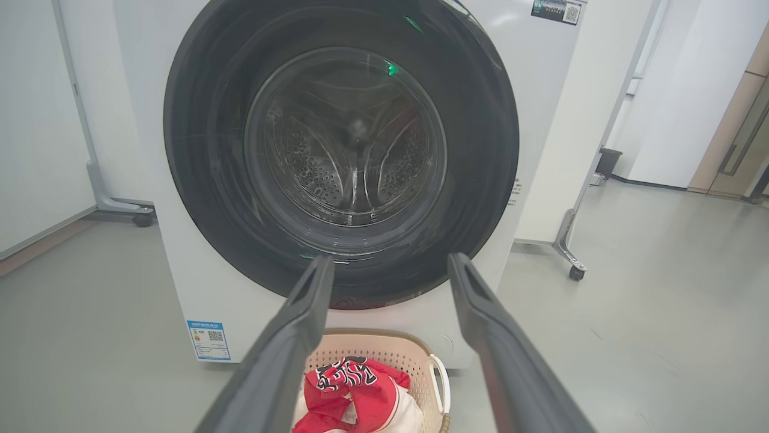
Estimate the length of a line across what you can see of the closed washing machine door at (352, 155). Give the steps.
Real size ≈ 45.5 cm
Endpoints: (167, 155), (517, 155)
Size in the image = 517 - 167 = 350 px
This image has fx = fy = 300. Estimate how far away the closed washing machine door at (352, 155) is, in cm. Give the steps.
Distance = focal length * real size / size in the image = 300 * 45.5 / 350 = 39.0 cm
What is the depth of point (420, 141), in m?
0.431
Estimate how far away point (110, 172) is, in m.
1.067
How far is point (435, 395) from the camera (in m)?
0.454
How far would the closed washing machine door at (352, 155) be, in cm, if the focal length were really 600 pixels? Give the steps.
Distance = focal length * real size / size in the image = 600 * 45.5 / 350 = 78.0 cm
